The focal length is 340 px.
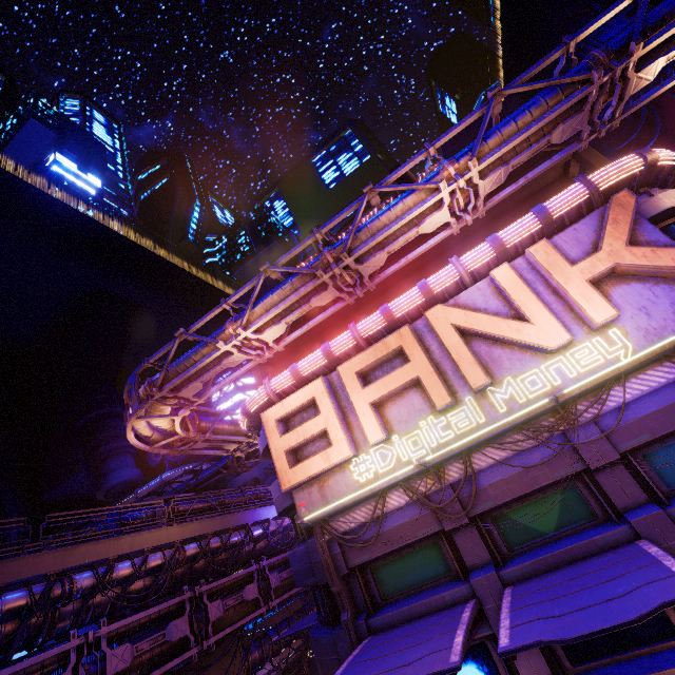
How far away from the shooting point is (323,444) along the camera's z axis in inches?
537

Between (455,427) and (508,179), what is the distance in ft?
41.5

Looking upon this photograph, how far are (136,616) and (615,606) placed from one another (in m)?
17.4

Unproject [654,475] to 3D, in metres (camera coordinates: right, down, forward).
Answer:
(9.53, 4.14, 10.15)

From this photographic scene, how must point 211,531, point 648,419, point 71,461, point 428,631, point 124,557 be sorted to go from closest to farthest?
point 428,631 < point 648,419 < point 124,557 < point 211,531 < point 71,461

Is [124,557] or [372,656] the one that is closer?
[372,656]

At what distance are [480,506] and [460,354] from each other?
520cm

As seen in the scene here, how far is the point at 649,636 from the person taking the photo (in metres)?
9.38

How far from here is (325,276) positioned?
12430 mm

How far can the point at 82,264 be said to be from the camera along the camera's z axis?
57.1 meters

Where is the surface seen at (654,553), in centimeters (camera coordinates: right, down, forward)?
(751, 511, 799)

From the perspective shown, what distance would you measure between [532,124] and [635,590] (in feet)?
40.0

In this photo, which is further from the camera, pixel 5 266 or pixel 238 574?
pixel 5 266

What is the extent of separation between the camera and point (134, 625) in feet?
47.6

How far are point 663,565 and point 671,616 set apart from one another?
390cm

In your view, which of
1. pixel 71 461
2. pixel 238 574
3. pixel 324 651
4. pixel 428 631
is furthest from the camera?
pixel 71 461

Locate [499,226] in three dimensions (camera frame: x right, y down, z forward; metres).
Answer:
(8.40, -5.77, 17.52)

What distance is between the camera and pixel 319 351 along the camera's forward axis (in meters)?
15.3

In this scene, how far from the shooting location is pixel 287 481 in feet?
43.2

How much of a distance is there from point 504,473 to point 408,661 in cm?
606

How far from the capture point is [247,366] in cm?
1571

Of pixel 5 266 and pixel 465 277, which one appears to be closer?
pixel 465 277

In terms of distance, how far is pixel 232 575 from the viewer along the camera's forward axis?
19.2m
